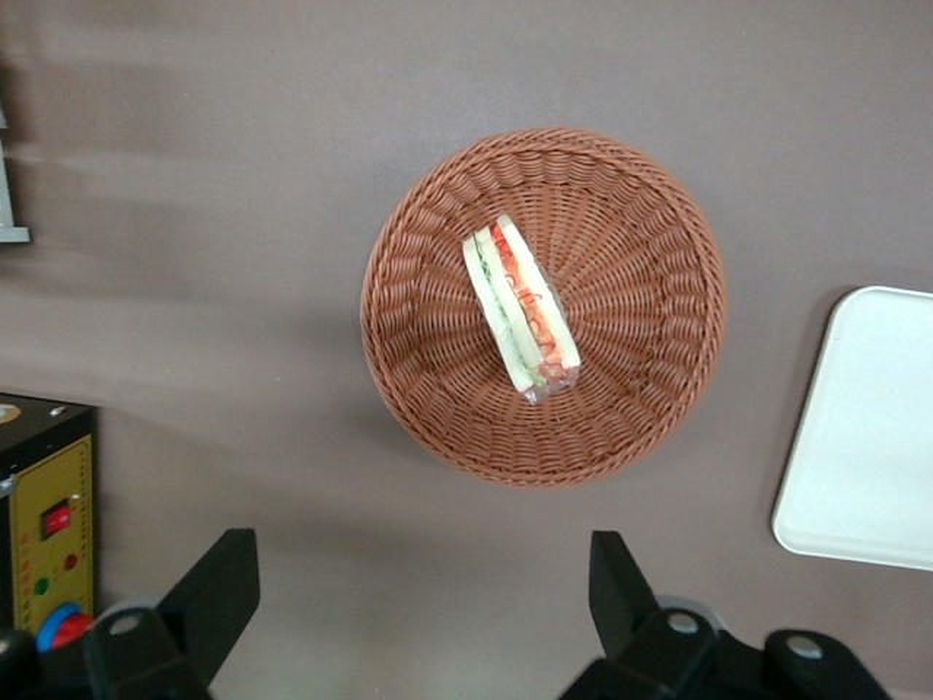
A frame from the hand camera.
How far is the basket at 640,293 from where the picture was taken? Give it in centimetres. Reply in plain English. Along the camera's viewing axis, the basket at 640,293 is 49.0 cm out.
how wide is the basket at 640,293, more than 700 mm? no
